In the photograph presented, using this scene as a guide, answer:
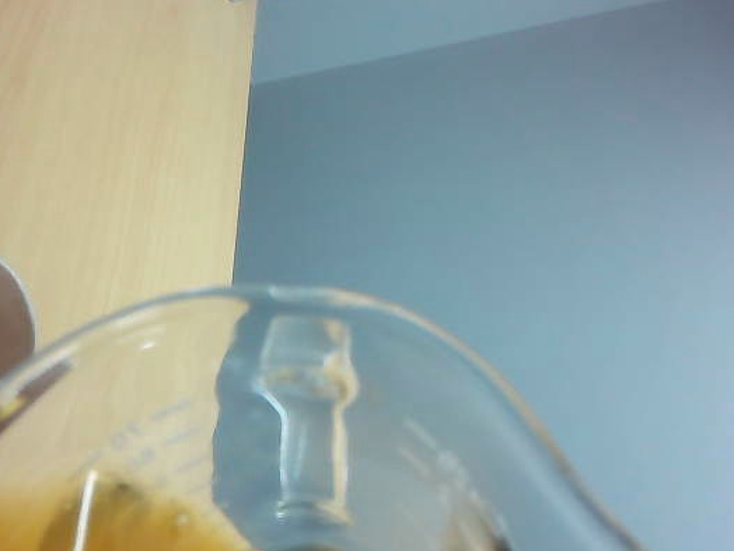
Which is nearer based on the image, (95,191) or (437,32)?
(95,191)

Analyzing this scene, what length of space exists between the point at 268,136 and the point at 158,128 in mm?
1611

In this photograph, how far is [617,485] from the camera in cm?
136.5

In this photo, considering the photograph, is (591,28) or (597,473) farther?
(591,28)

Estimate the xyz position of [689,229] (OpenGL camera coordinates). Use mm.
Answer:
(786, 113, -1578)

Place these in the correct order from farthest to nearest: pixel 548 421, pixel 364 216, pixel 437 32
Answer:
pixel 437 32
pixel 364 216
pixel 548 421

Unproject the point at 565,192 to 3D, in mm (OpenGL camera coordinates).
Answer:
(532, 222, -1727)

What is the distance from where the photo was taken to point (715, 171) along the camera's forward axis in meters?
1.629

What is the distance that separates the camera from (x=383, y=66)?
7.072 feet

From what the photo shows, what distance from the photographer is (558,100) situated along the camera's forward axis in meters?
1.882

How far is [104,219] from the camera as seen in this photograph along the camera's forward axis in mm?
492

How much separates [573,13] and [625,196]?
2.254 feet

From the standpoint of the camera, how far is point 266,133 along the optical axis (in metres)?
2.174

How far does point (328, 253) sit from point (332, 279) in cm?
9.1

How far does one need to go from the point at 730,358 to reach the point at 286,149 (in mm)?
1403

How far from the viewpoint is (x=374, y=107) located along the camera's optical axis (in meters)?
2.082

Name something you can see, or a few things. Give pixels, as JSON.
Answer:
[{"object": "cup", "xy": [292, 463]}]

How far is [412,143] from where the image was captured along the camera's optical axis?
6.441ft
